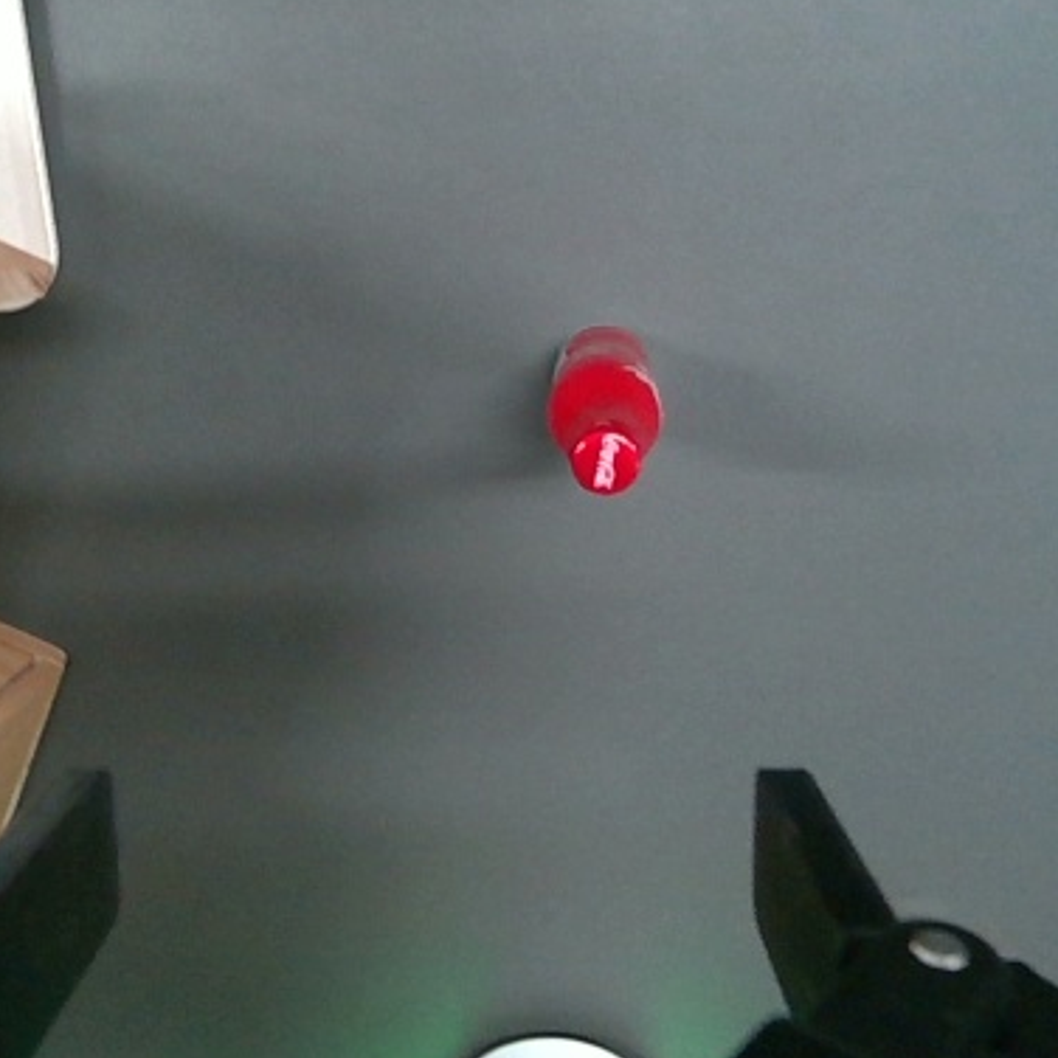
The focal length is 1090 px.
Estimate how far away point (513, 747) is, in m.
0.673
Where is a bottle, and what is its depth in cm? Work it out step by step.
Location: (606, 400)
Edge pixels: (550, 410), (659, 410)
Apparent size = 659 - 550 = 109 px
True size: about 4.9 cm
Distance = focal length * true size / apparent size = 1090 * 4.9 / 109 = 49.0 cm
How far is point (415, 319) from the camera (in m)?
0.613
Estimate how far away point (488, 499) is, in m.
0.635
